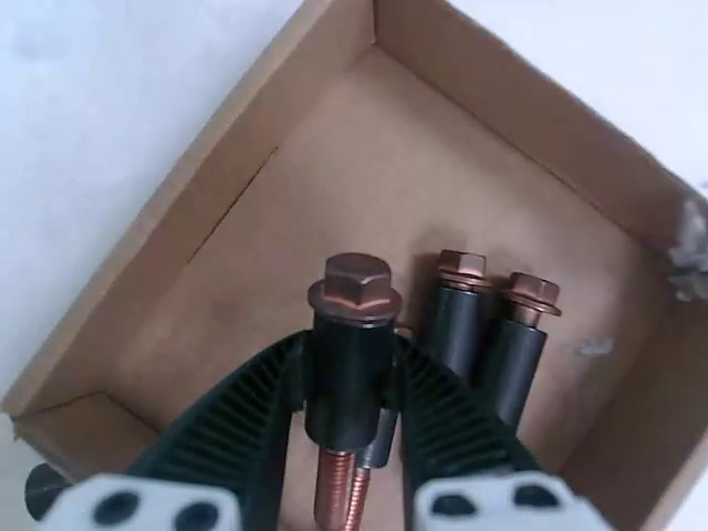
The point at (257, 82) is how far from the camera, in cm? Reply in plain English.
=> The estimated depth of the point at (257, 82) from the camera is 13.5 cm.
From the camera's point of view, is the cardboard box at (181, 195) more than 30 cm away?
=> No
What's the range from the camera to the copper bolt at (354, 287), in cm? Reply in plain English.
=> The distance from the camera to the copper bolt at (354, 287) is 11.5 cm.
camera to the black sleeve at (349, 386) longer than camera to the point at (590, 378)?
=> No
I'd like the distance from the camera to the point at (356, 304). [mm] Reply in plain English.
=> The camera is separated from the point at (356, 304) by 117 mm.
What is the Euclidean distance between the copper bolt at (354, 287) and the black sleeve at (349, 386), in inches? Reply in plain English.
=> distance from the copper bolt at (354, 287) to the black sleeve at (349, 386) is roughly 1.0 in
